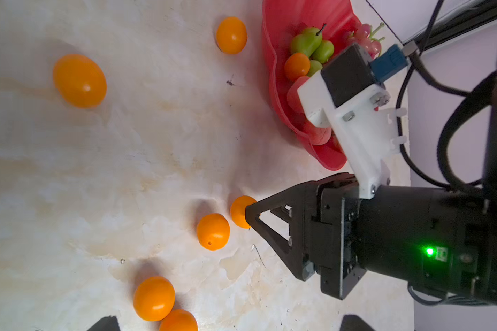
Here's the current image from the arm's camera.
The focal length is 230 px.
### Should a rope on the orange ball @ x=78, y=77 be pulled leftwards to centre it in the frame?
No.

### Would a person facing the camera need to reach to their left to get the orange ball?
No.

